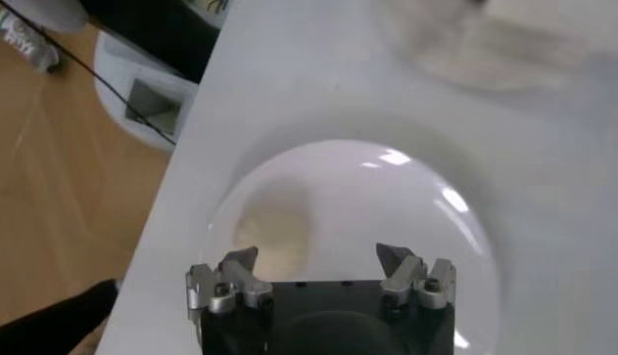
Along the optical axis, what's the offset from the blurred baozi at column 272, row 228 to point column 145, row 170? How much farther point column 145, row 170 is than the blurred baozi at column 272, row 228 from the camera: 842 mm.
Along the optical axis, what's the offset from point column 446, row 340 to point column 117, row 230? How much farther point column 117, row 230 is than point column 446, row 340 from the camera: 1051 mm.
How far is point column 359, row 14 from where the picture was taken? Measured from the camera, point column 359, row 14 is 391 mm away.
